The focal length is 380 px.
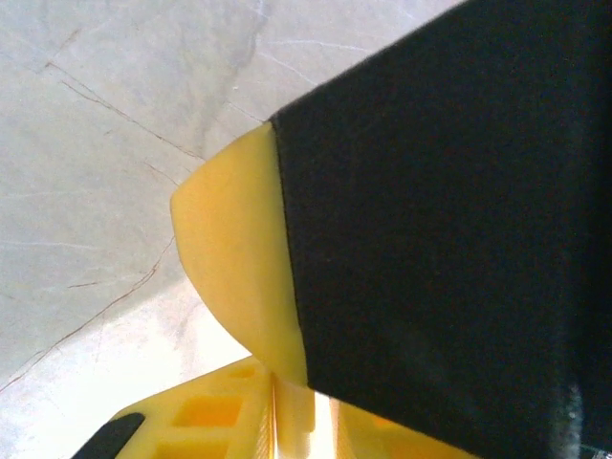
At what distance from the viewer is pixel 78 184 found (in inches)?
3.82

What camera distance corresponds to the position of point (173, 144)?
0.108 m

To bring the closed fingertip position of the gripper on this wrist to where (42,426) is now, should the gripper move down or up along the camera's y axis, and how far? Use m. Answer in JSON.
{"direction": "down", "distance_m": 0.019}

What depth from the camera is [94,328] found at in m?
0.105

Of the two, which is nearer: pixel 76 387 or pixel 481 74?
pixel 481 74

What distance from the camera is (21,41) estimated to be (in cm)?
8.6

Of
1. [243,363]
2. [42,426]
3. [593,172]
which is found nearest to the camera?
[593,172]

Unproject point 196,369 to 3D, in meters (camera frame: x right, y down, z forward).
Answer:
(-0.034, 0.046, 0.124)

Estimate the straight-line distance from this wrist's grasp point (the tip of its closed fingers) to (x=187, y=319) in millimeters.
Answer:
46

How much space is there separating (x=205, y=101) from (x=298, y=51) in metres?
0.038

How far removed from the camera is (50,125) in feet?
0.300

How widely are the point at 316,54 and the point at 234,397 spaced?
11.0 centimetres

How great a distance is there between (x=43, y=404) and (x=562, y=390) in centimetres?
12.0

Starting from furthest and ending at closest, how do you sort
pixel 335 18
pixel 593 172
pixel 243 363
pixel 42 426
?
pixel 335 18
pixel 42 426
pixel 243 363
pixel 593 172

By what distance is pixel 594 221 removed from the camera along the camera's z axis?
3.3cm

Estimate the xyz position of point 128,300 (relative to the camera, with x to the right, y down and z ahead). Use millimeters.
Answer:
(-50, 20, 109)

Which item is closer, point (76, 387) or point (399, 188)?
point (399, 188)

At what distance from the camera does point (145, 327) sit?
0.112m

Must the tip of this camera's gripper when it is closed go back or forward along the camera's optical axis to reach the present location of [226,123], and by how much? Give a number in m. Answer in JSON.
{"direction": "forward", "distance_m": 0.022}

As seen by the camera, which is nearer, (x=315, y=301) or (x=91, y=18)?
(x=315, y=301)

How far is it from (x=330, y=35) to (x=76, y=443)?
15.1 centimetres

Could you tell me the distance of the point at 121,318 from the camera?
4.27 inches

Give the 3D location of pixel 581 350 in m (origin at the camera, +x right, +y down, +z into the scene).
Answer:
(0.026, 0.011, 0.034)

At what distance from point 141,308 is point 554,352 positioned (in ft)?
0.344

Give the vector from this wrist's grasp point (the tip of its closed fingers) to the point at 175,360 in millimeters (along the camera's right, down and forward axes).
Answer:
(-41, 6, 27)

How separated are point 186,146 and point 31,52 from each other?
1.63 inches

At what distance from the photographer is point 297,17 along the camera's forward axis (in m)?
0.122
